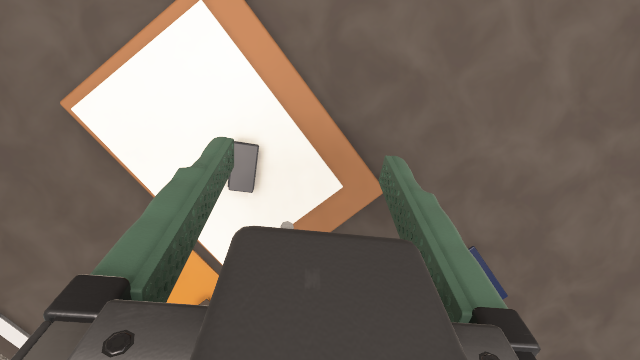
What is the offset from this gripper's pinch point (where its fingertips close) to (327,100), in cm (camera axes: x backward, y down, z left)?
(-8.6, -5.5, -1.2)

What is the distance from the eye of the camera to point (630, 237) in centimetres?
31.5

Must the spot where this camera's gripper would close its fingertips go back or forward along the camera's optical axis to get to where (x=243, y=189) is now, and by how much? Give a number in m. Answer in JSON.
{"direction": "forward", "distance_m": 0.083}

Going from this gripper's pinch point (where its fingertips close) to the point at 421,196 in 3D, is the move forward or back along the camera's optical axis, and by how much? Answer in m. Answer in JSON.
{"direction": "back", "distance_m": 0.038}

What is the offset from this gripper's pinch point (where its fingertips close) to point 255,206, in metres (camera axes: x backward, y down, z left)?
(-0.097, 0.034, 0.050)

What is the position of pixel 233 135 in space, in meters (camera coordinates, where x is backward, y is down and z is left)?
(-0.248, -0.036, 0.070)

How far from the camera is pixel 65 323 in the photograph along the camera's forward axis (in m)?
0.062

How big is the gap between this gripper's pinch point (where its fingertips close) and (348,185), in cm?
10.7

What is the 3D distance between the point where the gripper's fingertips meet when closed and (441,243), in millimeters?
86

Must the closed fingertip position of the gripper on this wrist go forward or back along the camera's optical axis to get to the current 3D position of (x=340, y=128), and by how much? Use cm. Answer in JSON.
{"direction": "forward", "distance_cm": 9.3}

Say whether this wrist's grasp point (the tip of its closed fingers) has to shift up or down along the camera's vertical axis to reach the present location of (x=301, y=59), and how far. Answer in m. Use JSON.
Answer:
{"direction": "up", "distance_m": 0.086}

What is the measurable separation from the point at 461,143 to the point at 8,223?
0.395 meters

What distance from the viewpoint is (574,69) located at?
0.871 ft

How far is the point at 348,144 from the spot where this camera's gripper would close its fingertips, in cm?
9.9

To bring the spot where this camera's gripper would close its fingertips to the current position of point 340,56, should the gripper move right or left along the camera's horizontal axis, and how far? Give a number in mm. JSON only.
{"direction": "right", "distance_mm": 22}

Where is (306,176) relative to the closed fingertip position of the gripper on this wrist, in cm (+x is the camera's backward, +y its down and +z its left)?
(-9.4, 0.8, 0.6)

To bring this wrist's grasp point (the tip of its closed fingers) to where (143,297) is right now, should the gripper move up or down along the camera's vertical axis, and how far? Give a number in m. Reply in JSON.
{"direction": "down", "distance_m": 0.040}

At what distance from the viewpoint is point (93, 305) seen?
0.065 meters

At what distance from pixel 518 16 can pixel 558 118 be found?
98mm

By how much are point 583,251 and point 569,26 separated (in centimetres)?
22.0
